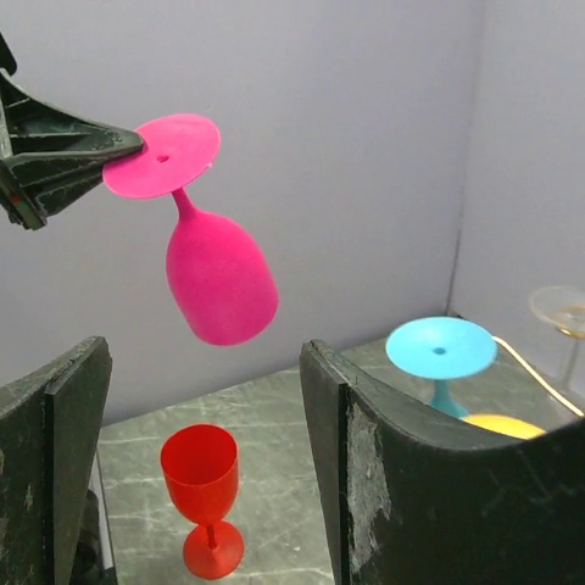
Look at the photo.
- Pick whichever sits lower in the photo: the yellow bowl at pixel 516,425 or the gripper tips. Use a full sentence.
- The yellow bowl at pixel 516,425 is lower in the photo.
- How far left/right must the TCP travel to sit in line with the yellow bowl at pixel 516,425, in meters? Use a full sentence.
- To line the gripper up with the yellow bowl at pixel 516,425, it needs to move 0.165 m to the right.
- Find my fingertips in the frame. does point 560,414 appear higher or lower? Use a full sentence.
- Point 560,414 is lower in the frame.
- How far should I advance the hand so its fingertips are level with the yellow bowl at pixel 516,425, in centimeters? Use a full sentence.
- Along where the gripper points, the separation between its tips and the yellow bowl at pixel 516,425 is 2.7 cm.
